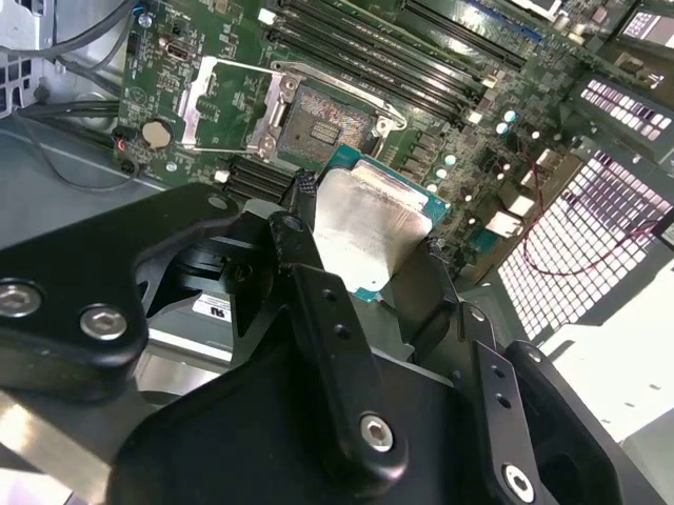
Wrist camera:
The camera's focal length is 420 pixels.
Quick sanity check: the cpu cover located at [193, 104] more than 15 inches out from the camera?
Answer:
no
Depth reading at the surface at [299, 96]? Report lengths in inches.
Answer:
~11.3 inches
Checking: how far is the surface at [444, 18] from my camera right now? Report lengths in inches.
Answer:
~10.2 inches
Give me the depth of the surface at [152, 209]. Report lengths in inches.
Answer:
~3.5 inches
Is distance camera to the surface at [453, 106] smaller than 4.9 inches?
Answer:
no
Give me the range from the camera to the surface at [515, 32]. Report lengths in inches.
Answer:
~10.4 inches
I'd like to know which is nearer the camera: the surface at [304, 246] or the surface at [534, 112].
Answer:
the surface at [304, 246]
